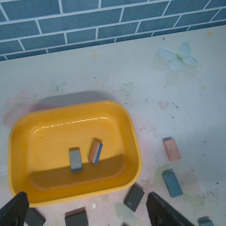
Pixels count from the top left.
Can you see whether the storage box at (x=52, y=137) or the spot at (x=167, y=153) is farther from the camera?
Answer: Depth comparison of the storage box at (x=52, y=137) and the spot at (x=167, y=153): the farther is the spot at (x=167, y=153).
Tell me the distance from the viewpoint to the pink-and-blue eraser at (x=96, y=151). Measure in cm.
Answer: In camera coordinates, the pink-and-blue eraser at (x=96, y=151) has a depth of 27.3 centimetres.
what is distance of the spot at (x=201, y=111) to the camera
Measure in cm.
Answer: From where the picture was taken, the spot at (x=201, y=111) is about 38.0 centimetres away.
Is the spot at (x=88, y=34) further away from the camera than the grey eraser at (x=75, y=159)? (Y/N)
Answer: Y.
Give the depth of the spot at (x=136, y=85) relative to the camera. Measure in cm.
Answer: In camera coordinates, the spot at (x=136, y=85) has a depth of 36.9 centimetres.
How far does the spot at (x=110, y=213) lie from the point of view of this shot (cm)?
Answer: From the lens, the spot at (x=110, y=213) is about 26.0 centimetres away.
